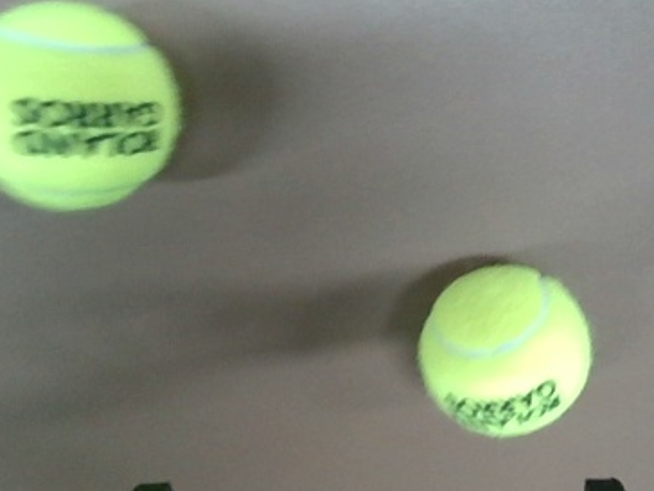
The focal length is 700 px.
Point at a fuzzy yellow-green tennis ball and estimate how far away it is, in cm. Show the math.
Position in the image: (65, 112)
Opposite edges: (63, 0), (63, 209)
Size in the image = 209 - 0 = 209 px
Physical size ~ 6.6 cm
Distance from the camera = focal length * physical size / size in the image = 700 * 6.6 / 209 = 22.1 cm
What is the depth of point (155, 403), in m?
0.310
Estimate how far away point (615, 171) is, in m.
0.297
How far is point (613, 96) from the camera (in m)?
0.286
